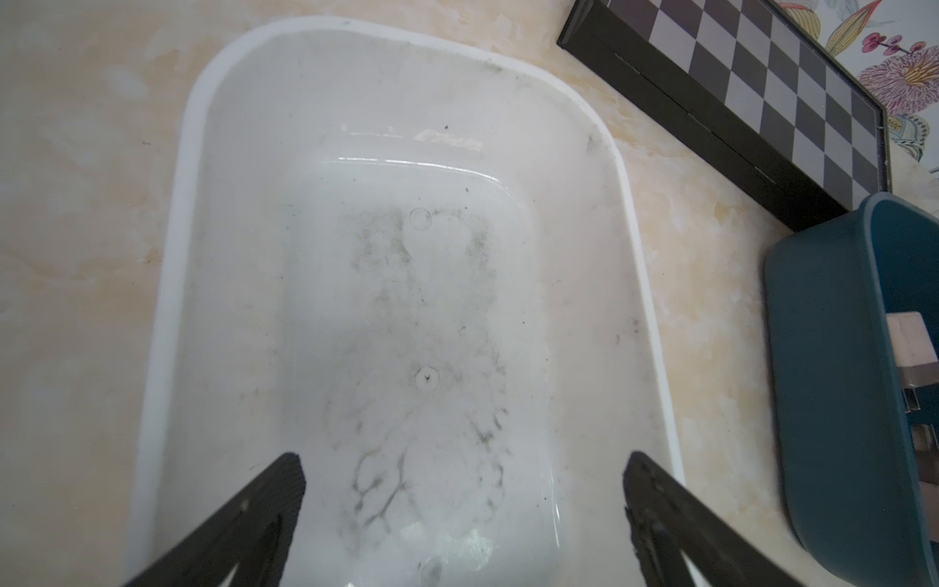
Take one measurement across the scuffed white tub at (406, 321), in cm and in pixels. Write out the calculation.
Real span ≈ 16.3 cm
Opposite edges: (159, 290), (655, 326)
Apparent span = √((655 - 159)² + (326 - 290)²) = 497 px
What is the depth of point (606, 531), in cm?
14.6
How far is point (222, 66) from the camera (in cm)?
10.0
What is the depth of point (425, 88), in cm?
14.6
